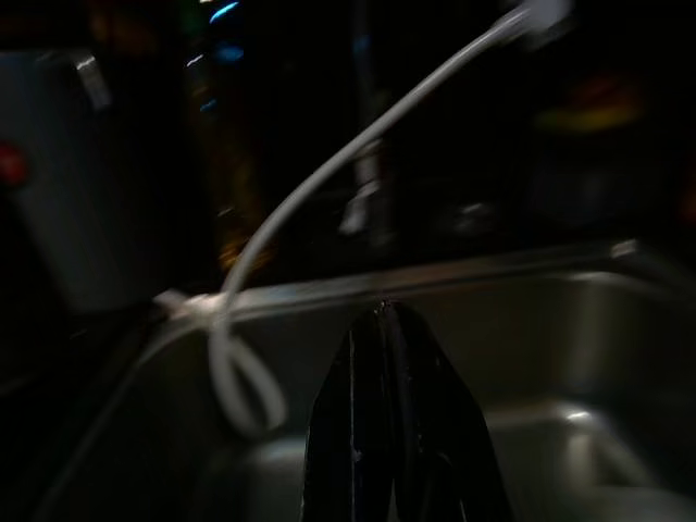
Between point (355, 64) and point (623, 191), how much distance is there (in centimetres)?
31.3

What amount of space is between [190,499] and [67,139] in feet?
1.164

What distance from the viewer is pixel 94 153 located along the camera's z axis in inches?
15.07

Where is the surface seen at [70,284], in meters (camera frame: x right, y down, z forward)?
(-0.269, 0.030, 0.428)

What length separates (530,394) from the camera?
49.8 centimetres

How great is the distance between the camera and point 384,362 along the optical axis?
0.079m

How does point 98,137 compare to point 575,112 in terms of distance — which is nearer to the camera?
point 98,137

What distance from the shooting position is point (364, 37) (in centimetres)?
42.7

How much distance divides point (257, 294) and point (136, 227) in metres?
0.135

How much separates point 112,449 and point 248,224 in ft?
0.774

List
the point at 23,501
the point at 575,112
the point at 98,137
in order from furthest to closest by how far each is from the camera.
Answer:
the point at 575,112
the point at 98,137
the point at 23,501

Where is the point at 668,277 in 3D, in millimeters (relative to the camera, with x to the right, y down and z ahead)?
(298, 23, 403)

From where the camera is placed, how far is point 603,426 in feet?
1.521

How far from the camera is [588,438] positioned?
1.522ft

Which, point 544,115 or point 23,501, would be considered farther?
point 544,115

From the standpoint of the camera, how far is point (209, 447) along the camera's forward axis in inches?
18.11

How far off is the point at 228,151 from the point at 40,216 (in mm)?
177

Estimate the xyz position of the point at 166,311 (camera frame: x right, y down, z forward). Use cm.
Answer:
(-18.7, 6.1, 46.0)

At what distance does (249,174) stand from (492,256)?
0.878 feet

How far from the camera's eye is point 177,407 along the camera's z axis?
1.391ft

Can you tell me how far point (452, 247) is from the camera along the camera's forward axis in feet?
1.573

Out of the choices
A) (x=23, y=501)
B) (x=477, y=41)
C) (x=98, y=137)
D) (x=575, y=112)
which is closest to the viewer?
(x=23, y=501)

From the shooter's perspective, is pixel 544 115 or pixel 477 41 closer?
pixel 477 41
